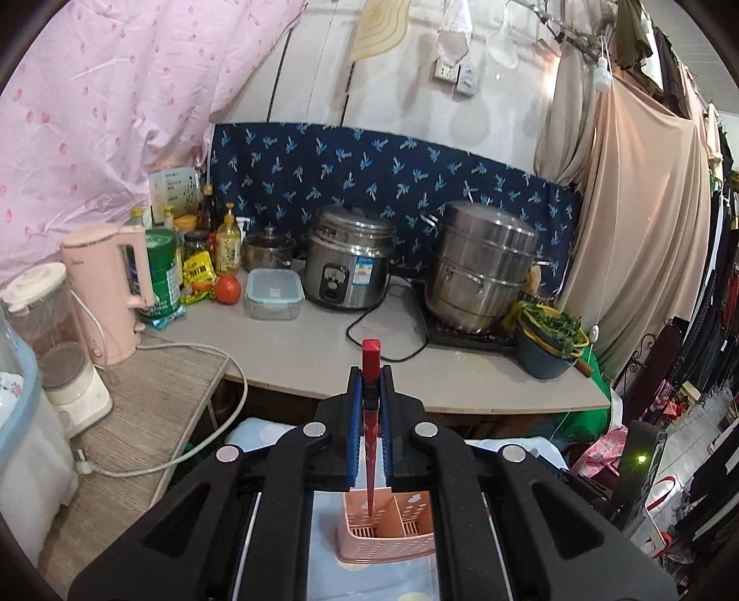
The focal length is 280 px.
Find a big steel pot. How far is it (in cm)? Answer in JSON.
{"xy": [480, 268], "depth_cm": 64.9}
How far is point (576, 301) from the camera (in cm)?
92.6
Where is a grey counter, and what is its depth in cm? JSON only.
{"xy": [323, 351], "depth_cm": 62.5}
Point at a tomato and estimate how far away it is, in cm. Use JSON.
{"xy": [228, 290], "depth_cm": 68.0}
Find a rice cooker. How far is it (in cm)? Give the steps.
Pixel: (348, 268)
Edges: (308, 252), (389, 267)
Span in pixels = sqrt((389 - 308)^2 + (267 - 252)^2) = 82 px
Actual span: about 22.5 cm
Distance from the camera = focal length * actual span / span in pixels = 280 * 22.5 / 82 = 76.8 cm
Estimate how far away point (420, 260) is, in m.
1.07
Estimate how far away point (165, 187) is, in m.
0.65
